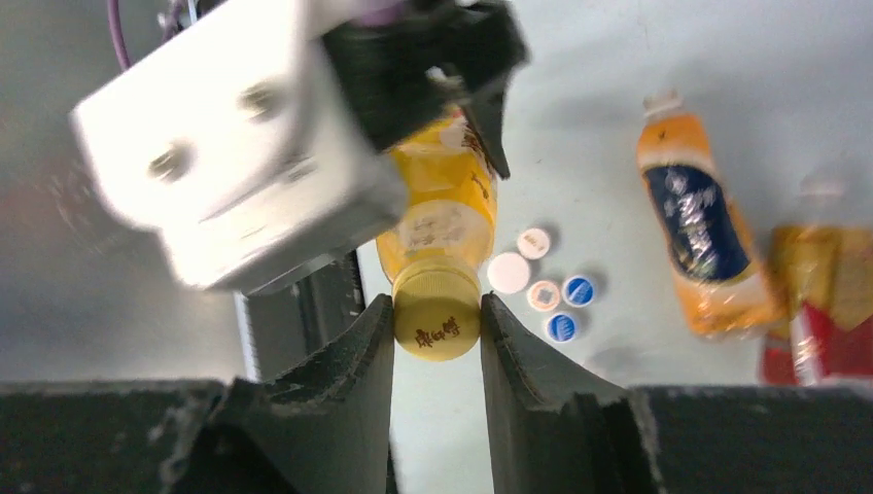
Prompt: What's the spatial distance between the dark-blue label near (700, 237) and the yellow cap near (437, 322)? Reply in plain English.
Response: Straight-line distance, the dark-blue label to the yellow cap: 11.9 in.

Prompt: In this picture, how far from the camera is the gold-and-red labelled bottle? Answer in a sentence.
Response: In camera coordinates, the gold-and-red labelled bottle has a depth of 13.1 in.

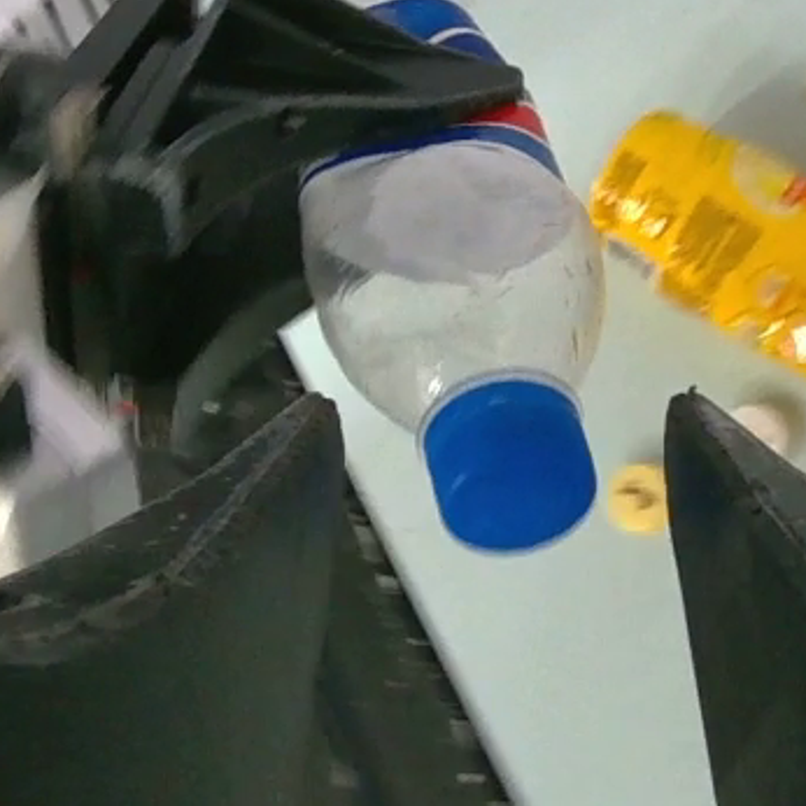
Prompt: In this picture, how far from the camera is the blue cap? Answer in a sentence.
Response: In camera coordinates, the blue cap has a depth of 7.1 in.

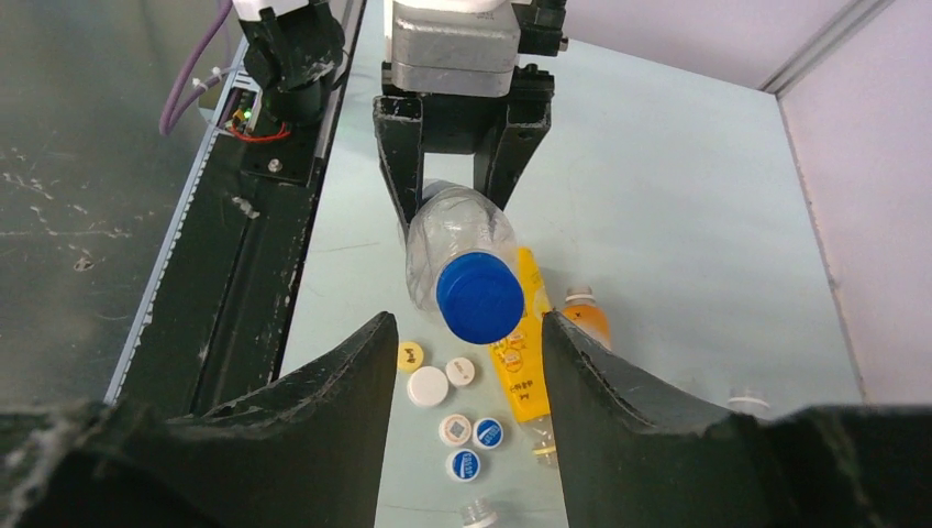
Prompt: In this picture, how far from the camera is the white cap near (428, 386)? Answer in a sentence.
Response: In camera coordinates, the white cap near (428, 386) has a depth of 18.3 in.

